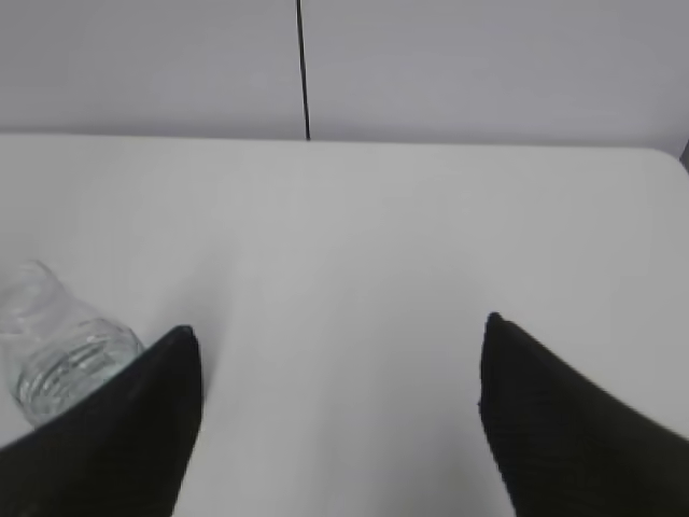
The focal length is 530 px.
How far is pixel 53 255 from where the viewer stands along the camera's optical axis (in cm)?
45.8

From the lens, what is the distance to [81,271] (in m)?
0.445

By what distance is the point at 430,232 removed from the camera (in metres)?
0.471

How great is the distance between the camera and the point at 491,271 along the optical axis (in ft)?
1.437

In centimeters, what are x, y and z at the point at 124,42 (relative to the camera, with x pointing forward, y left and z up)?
(52.5, 22.0, 19.4)

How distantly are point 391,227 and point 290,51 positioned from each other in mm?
204

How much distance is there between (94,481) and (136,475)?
0.052ft

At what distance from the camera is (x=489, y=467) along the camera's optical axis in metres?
0.328

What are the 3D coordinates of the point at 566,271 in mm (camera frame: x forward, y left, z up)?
(436, -181, -27)

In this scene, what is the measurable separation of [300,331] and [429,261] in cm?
12.5

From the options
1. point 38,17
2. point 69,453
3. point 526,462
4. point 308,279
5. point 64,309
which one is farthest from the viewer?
point 38,17

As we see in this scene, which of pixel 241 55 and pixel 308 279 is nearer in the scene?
pixel 308 279

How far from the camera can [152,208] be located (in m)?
0.497

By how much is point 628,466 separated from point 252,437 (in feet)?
1.017

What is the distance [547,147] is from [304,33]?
0.898ft

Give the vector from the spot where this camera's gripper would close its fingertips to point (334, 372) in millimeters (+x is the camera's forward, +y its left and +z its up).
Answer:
(255, 8, -69)

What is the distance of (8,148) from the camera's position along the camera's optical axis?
56.6cm

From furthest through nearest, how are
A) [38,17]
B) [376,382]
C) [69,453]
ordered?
[38,17] > [376,382] > [69,453]

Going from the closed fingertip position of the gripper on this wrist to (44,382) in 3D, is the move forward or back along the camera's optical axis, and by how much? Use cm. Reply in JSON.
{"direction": "forward", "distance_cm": 11.8}

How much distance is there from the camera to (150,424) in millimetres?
89

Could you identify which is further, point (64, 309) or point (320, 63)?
point (320, 63)

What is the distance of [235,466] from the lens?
0.332m

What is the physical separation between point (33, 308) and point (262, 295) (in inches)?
8.46

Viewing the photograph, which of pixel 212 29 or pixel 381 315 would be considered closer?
pixel 381 315

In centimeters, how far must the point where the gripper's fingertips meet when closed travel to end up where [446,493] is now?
24.2

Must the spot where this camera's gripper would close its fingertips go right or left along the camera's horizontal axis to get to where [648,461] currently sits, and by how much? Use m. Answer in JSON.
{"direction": "right", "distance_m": 0.040}

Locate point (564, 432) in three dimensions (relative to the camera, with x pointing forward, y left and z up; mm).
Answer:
(82, -34, -30)
